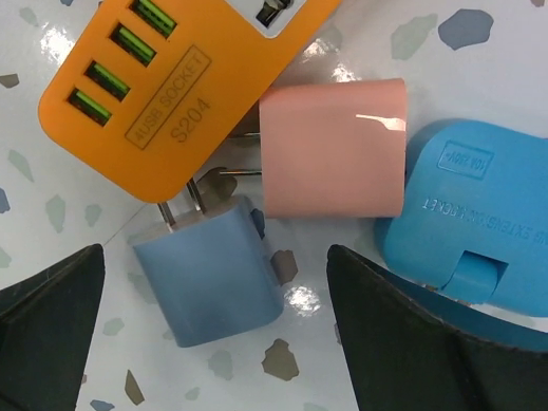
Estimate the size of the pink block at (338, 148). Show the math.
Physical size ≈ 4.1 cm
Edge pixels: (262, 148), (404, 148)
Size in pixels = 404 - 262 = 142 px
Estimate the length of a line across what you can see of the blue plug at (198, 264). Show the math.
Physical size ≈ 4.1 cm
Edge pixels: (150, 283), (261, 241)
Size in pixels = √((261 - 150)² + (283 - 241)²) = 119 px
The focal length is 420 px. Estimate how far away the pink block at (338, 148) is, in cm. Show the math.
Distance from the camera = focal length × physical size / size in pixels = 420 × 4.1 / 142 = 12.1 cm
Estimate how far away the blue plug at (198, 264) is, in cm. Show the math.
Distance from the camera = focal length × physical size / size in pixels = 420 × 4.1 / 119 = 14.5 cm
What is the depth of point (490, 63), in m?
0.133
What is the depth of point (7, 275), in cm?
18.4
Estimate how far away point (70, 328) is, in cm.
11.6
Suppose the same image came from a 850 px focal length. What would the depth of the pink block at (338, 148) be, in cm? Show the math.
Distance from the camera = focal length × physical size / size in pixels = 850 × 4.1 / 142 = 24.5 cm
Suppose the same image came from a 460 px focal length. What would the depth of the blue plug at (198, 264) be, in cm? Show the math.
Distance from the camera = focal length × physical size / size in pixels = 460 × 4.1 / 119 = 15.8 cm
